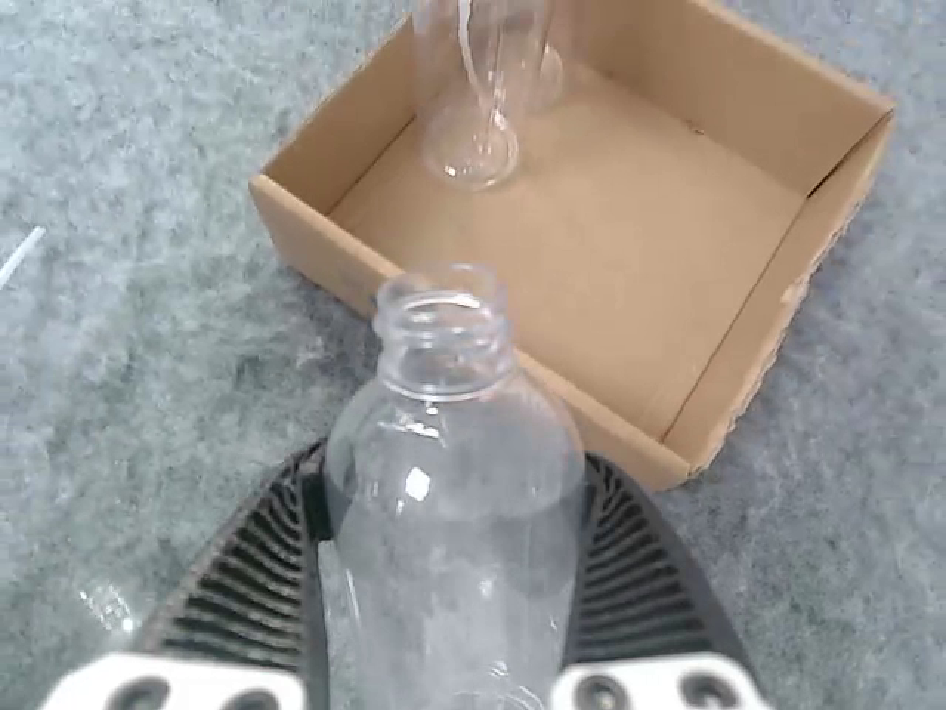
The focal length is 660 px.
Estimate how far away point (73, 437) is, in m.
0.227
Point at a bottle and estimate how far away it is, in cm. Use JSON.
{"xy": [454, 462], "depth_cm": 10.9}
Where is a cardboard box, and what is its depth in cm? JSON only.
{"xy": [661, 228], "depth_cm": 27.3}
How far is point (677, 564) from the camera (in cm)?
9.8
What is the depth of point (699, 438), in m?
0.200
